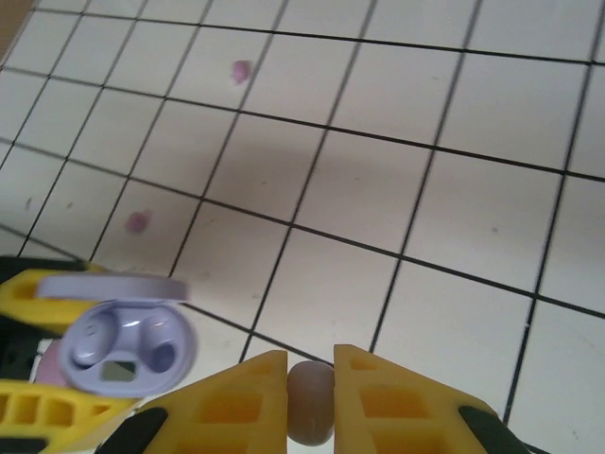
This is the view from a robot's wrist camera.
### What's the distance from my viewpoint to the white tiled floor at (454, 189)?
Approximately 30.7 centimetres.

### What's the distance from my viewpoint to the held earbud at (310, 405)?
Approximately 7.8 centimetres.

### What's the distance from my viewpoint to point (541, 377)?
Approximately 25.6 centimetres.

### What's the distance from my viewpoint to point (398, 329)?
Approximately 29.0 centimetres.

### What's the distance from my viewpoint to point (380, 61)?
Approximately 35.9 centimetres.

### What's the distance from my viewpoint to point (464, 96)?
Approximately 32.6 centimetres.

